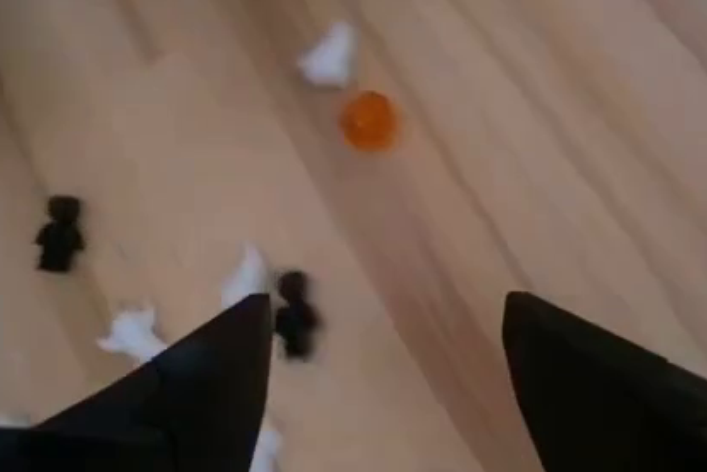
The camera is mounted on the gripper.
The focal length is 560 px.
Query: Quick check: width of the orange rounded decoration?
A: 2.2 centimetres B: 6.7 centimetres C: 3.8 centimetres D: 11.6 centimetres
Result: A
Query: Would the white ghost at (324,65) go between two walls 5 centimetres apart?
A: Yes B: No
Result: A
